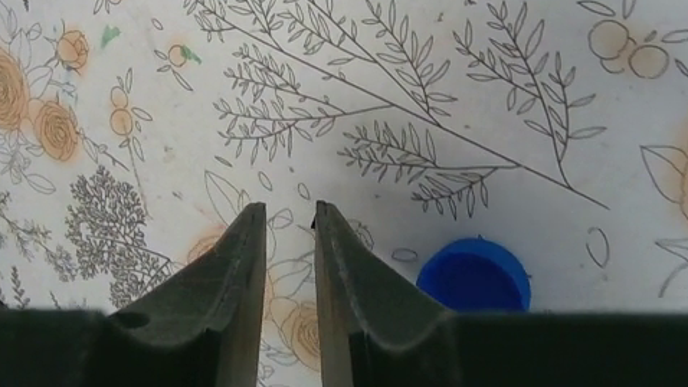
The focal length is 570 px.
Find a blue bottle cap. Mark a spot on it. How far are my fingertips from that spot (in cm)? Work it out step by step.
Where the fingertips would meet: pixel (290, 215), depth: about 14.9 cm
Blue bottle cap: pixel (472, 274), depth: about 16.2 cm
Ahead = object depth - fingertip depth = 16.2 - 14.9 = 1.3 cm
Right of the fingertips: about 5.2 cm
Down from the fingertips: about 1.8 cm
Distance = sqrt(ahead^2 + right^2 + down^2) = sqrt(1.3^2 + 5.2^2 + 1.8^2) = 5.7 cm
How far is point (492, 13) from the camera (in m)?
0.152
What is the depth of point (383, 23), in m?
0.168
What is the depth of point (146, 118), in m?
0.223
